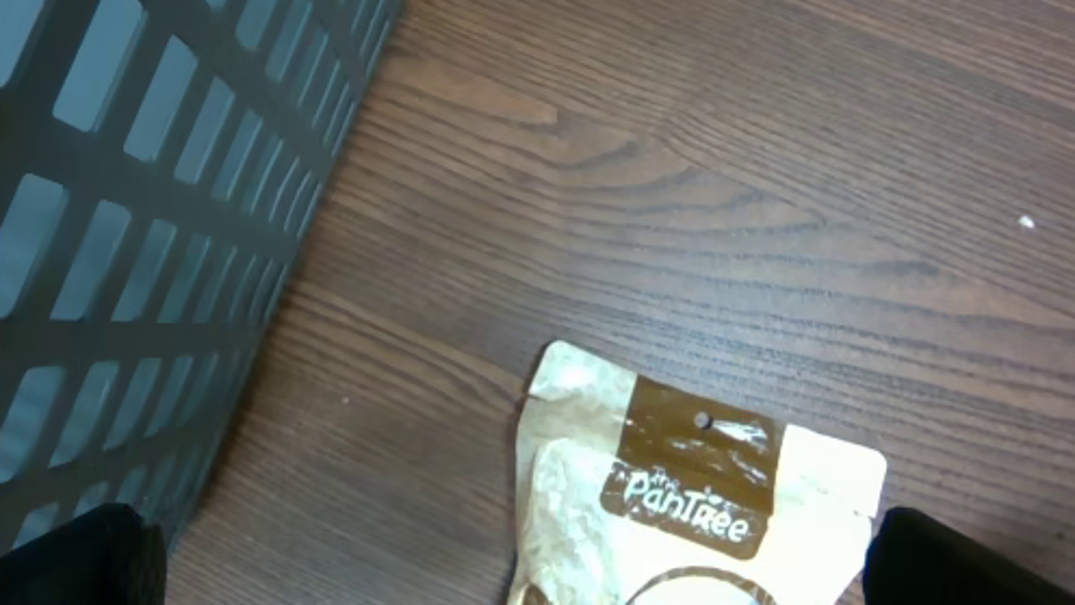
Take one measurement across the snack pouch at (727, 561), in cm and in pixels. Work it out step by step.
True span: about 14.6 cm
Edges: (516, 512), (843, 588)
Apparent span = sqrt((843 - 516)^2 + (588 - 512)^2) = 336 px
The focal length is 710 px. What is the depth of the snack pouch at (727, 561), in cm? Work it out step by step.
Distance from the camera = focal length * true span / apparent span = 710 * 14.6 / 336 = 30.9 cm
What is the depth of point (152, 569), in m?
0.094
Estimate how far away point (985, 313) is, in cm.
32.0
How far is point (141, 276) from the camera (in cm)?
17.0
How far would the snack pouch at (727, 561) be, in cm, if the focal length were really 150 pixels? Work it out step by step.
Distance from the camera = focal length * true span / apparent span = 150 * 14.6 / 336 = 6.5 cm
